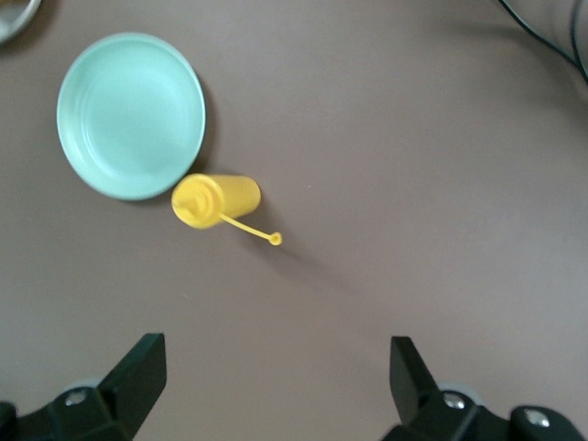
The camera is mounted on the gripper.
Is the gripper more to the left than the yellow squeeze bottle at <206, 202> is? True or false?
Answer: false
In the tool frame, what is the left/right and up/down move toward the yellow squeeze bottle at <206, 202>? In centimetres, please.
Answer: The gripper should go 7.4 cm left and 4.2 cm up.
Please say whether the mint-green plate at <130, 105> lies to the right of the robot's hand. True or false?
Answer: false
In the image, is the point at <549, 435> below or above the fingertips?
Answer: In the image, the point at <549, 435> is below the fingertips.
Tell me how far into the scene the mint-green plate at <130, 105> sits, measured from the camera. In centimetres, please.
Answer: About 49.2 cm.
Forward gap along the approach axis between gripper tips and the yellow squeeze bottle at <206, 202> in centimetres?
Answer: That'd be 17.5 cm.
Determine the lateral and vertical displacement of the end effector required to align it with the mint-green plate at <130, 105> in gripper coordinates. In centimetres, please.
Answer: The in-plane displacement from the gripper axis to the mint-green plate at <130, 105> amounts to 21.2 cm left and 14.7 cm up.
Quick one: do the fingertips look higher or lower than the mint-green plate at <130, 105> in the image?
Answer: In the image, the fingertips appear lower than the mint-green plate at <130, 105>.
